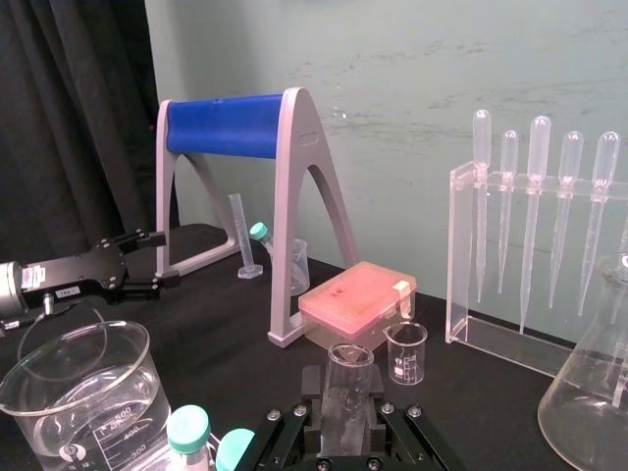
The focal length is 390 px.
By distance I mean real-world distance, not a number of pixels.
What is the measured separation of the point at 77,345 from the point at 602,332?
0.38 meters

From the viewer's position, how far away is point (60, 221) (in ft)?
3.48

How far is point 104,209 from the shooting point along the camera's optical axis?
3.328 feet

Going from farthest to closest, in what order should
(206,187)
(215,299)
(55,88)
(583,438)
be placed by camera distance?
1. (55,88)
2. (206,187)
3. (215,299)
4. (583,438)

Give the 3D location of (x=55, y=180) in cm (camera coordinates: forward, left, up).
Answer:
(102.0, 69.9, 16.5)

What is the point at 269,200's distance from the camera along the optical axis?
114.9cm

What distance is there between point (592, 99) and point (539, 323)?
35.9 centimetres

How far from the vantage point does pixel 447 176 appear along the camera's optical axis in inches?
28.06

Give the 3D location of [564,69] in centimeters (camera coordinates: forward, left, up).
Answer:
(53.3, -34.3, 24.0)

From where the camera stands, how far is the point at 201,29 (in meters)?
1.07

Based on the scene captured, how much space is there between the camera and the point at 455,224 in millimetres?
369

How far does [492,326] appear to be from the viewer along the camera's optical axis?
430 millimetres

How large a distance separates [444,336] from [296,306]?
0.20 m

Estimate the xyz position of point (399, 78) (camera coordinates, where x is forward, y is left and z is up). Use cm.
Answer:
(71.1, -15.1, 30.1)

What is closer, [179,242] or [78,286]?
[78,286]

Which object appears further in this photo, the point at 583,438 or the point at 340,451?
the point at 583,438

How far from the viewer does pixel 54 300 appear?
1.307 ft

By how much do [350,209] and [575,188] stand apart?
0.62 m

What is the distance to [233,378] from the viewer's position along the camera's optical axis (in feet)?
1.34

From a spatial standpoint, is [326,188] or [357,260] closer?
[326,188]

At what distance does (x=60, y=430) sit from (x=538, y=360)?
40.1 centimetres

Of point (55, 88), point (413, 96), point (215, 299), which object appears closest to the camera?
point (215, 299)

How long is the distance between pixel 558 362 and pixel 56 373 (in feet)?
1.43
